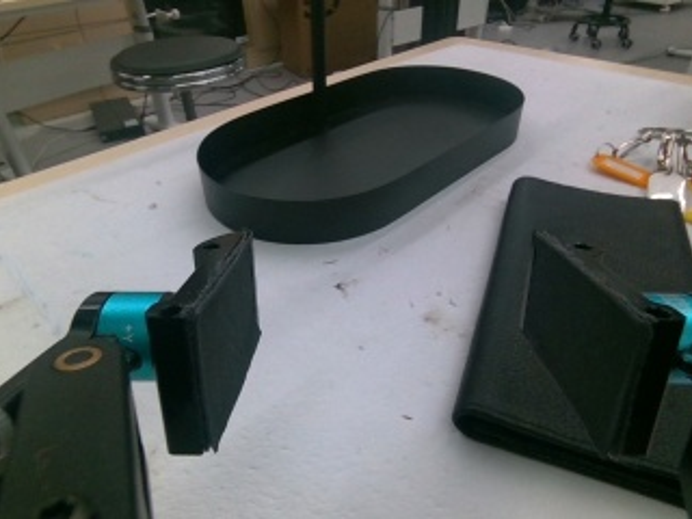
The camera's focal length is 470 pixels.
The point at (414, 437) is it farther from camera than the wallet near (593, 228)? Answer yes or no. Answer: no
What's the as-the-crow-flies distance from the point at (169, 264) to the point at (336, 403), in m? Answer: Roughly 0.137 m.
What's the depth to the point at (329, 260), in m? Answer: The depth is 0.271 m.
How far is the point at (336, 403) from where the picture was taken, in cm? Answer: 19.4 cm, roughly.
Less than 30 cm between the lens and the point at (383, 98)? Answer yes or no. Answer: no
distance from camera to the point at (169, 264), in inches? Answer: It's roughly 10.7 in from the lens.
